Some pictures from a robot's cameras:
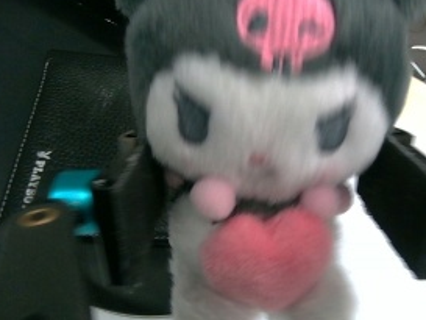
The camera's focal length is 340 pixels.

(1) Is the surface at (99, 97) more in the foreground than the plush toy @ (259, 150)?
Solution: No.
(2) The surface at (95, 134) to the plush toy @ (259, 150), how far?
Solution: Straight line: 14 centimeters.
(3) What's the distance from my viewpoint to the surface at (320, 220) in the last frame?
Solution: Its depth is about 8 centimeters.
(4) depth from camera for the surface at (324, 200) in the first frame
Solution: Estimated at 8 centimeters.
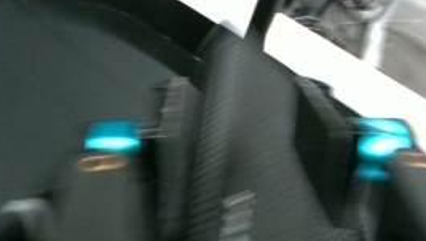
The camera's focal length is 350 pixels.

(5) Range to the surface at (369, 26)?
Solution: About 157 centimeters.
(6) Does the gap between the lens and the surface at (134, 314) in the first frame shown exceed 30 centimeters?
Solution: No.
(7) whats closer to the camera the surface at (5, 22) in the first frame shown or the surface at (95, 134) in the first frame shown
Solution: Should be the surface at (95, 134) in the first frame shown.
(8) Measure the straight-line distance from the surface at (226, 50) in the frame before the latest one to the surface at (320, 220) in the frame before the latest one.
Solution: Estimated: 5 centimeters.
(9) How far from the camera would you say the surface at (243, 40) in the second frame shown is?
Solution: 17 centimeters or so.
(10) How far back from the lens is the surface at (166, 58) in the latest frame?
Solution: It's roughly 21 centimeters from the lens.
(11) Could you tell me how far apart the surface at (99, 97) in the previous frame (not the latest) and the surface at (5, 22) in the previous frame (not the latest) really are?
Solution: roughly 9 centimeters
